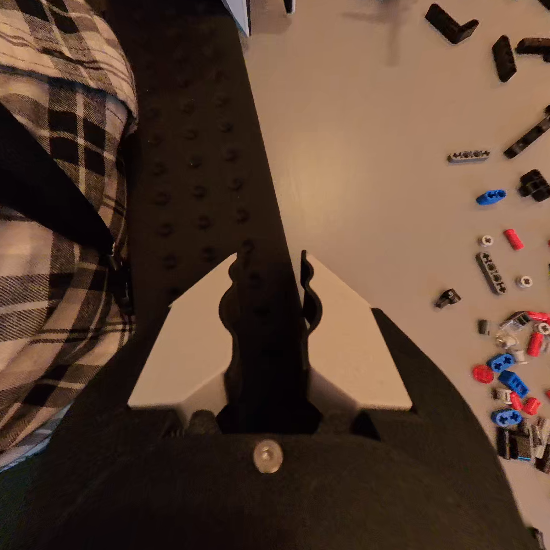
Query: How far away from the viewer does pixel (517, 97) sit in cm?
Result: 21.4 centimetres
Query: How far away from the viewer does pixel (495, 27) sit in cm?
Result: 23.1 centimetres
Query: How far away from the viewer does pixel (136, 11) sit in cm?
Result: 19.9 centimetres
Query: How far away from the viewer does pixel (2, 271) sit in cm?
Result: 9.1 centimetres
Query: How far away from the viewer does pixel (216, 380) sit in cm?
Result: 6.7 centimetres
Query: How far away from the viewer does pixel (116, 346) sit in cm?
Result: 16.1 centimetres
